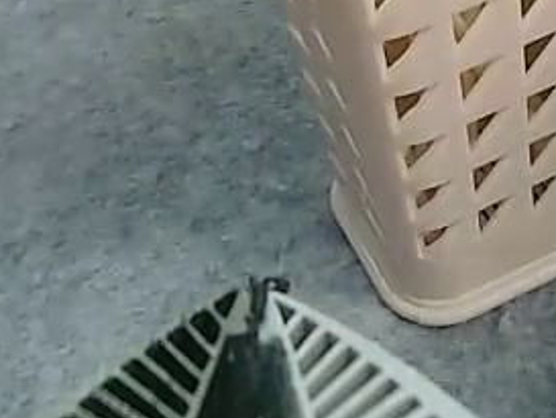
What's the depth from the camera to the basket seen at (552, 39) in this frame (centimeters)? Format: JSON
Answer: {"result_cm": 20.1}
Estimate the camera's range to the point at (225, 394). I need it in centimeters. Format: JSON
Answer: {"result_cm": 12.1}
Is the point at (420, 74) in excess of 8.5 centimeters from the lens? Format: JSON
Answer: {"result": true}
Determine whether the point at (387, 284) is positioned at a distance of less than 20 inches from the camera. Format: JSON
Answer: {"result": true}
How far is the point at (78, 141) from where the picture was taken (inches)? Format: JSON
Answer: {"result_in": 14.0}
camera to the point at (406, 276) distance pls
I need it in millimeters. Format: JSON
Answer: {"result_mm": 251}
